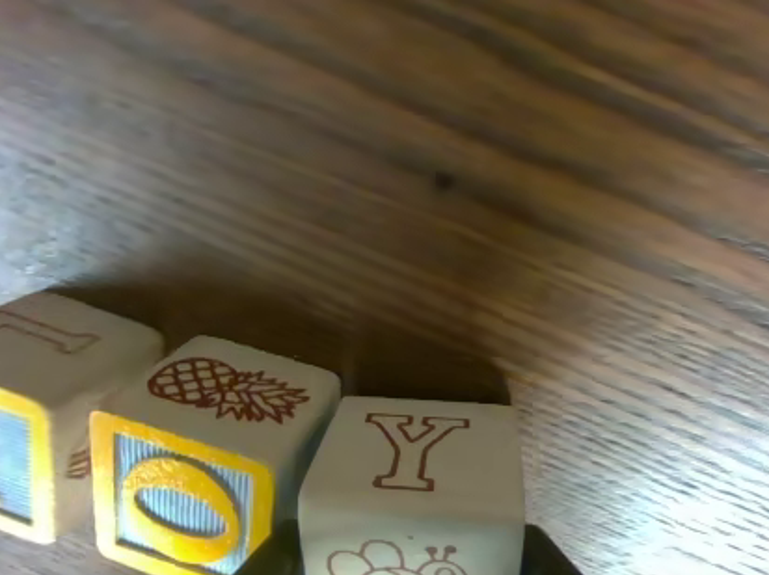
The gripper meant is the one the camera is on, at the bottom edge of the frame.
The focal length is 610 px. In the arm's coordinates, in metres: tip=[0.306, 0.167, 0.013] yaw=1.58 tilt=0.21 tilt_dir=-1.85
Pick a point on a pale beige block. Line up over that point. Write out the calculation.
Pale beige block: at (414, 521)
Spot straight below the gripper: (406, 554)
Error right in the image: about 0.003 m
Error up in the image: about 0.015 m
Image right, in the arm's axes = (cos(yaw), sin(yaw)) = (cos(1.58), sin(1.58)) = (-0.009, 1.000)
Image up, in the arm's axes = (-sin(yaw), cos(yaw)) = (-1.000, -0.009)
Move = error right * image right + error up * image up = 0.003 * (-0.009, 1.000) + 0.015 * (-1.000, -0.009) = (-0.015, 0.003) m
New position = tip + move = (0.306, 0.167) + (-0.015, 0.003) = (0.291, 0.170) m
Distance to move = sqrt((-0.015)^2 + 0.003^2) = 0.015 m
Already lined up (within 0.02 m)? 0.015 < 0.02, so yes
